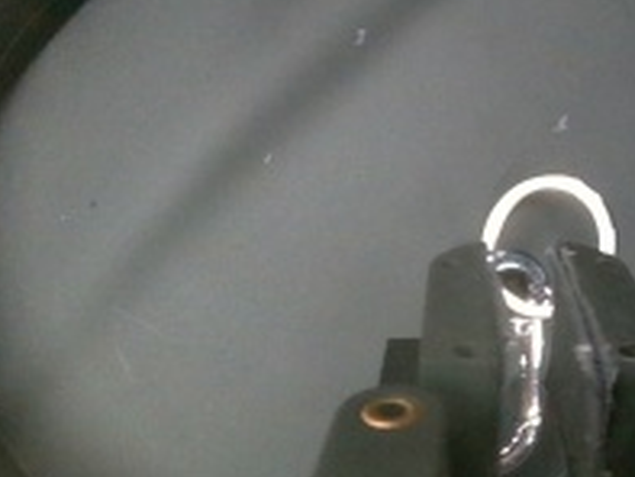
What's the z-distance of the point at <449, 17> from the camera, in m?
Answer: 0.157
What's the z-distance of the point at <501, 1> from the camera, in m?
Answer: 0.157
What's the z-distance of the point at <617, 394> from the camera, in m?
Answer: 0.074
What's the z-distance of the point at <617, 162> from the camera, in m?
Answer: 0.151
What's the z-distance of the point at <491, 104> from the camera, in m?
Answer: 0.155
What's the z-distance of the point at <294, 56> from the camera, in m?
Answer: 0.159
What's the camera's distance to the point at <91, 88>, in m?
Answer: 0.162
